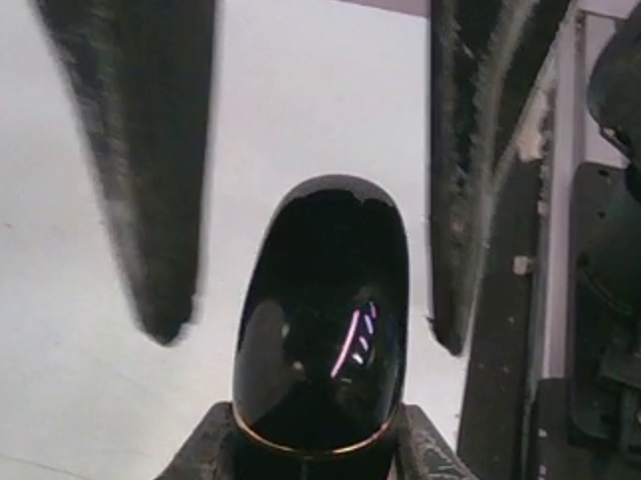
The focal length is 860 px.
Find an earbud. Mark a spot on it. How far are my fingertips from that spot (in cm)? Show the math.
Where the fingertips would meet: at (325, 421), depth ≈ 14.9 cm
Earbud: at (324, 316), depth ≈ 11.2 cm
Forward = object depth - fingertip depth = 11.2 - 14.9 = -3.7 cm
Right of the fingertips ≈ 0.1 cm
Down from the fingertips ≈ -1.8 cm
Distance = sqrt(forward^2 + right^2 + down^2) = sqrt((-3.7)^2 + 0.1^2 + (-1.8)^2) = 4.1 cm
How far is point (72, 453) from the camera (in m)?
0.329
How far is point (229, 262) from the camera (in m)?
0.412
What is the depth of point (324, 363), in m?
0.106
